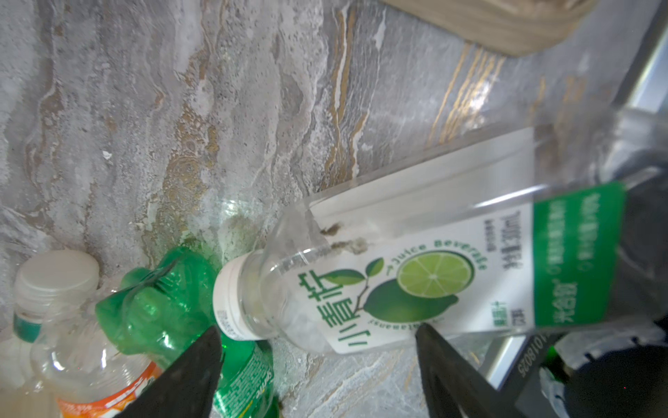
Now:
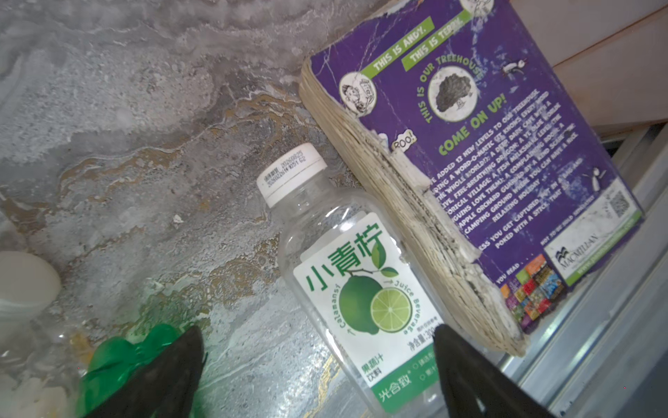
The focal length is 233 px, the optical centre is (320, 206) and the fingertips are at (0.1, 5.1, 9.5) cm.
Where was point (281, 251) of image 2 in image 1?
[199, 121]
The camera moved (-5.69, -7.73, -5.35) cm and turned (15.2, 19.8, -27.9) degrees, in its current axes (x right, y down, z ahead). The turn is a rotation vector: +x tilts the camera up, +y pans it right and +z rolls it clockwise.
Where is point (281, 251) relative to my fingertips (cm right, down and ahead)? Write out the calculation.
Match in image 1: (199, 121)
Lens distortion: small
Without the rotation = (199, 121) rotated by (-15.2, -19.8, 27.9) degrees = (147, 101)
Disparity in y = 101 - 251 = -150 px
Pixels from centre = 101 - 206 = -105 px
Depth = (focal length * move down - pixels from centre * move ahead) / disparity = (233 * (-7.73) - (-105) * (-5.35)) / (-150) = (-1801.09 - 561.75) / (-150) = -2362.84 / (-150) = 15.8 cm
Right of the camera: about -2.7 cm
Down from the camera: about 2.8 cm
Offset = (right, down, depth) - fingertips = (-2.7, 2.8, 15.8) - (0.1, 5.1, 9.5) = (-2.8, -2.3, 6.3) cm
Is that point where the fingertips would close? no
